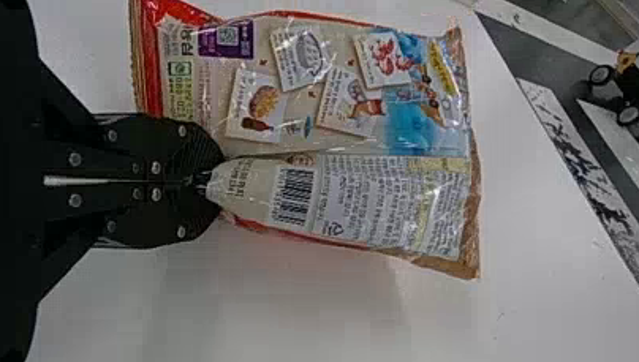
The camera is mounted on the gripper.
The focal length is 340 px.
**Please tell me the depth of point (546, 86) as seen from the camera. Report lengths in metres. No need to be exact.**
2.63

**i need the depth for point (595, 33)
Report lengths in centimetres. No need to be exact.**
429

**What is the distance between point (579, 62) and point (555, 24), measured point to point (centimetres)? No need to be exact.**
70

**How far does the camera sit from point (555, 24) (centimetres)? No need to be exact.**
375

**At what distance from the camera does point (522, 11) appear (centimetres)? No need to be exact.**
351

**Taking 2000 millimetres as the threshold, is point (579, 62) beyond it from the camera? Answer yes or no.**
Yes.

